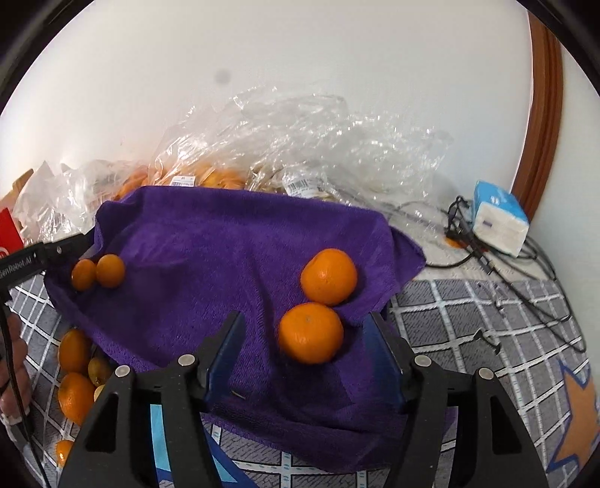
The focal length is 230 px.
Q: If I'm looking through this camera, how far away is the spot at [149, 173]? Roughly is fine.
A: 306 millimetres
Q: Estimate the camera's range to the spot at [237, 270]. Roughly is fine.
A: 200 millimetres
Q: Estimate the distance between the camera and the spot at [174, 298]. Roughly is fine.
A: 171 millimetres
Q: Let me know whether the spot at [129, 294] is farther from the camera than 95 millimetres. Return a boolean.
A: True
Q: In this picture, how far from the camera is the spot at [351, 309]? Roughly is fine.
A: 159 millimetres
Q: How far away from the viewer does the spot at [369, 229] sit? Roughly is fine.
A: 216 millimetres
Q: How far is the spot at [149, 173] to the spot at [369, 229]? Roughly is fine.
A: 355 millimetres
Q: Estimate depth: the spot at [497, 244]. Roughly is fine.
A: 250 millimetres
